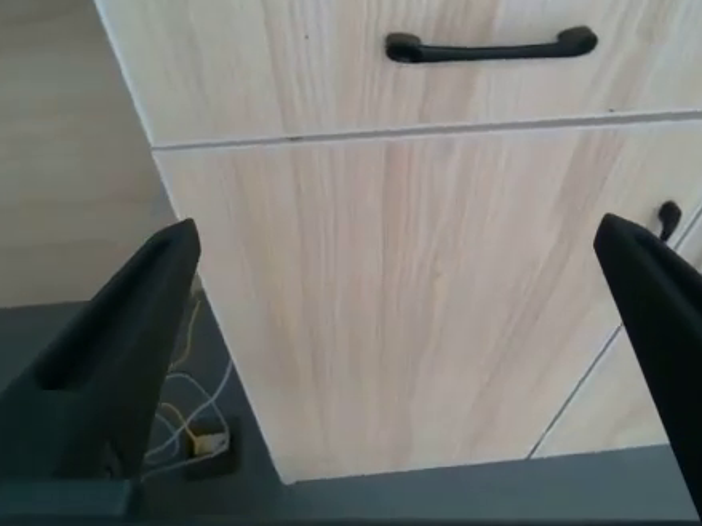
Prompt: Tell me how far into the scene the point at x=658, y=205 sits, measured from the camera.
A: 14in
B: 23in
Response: A

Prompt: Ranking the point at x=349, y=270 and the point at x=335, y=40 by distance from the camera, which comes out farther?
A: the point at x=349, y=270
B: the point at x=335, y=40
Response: A

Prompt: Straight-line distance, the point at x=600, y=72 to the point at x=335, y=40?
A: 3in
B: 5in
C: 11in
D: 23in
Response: B

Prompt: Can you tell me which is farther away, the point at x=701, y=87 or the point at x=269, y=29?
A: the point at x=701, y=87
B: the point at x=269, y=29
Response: A

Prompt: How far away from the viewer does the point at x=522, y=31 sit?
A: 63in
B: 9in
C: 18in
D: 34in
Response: B

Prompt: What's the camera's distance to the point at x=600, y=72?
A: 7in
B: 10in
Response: B

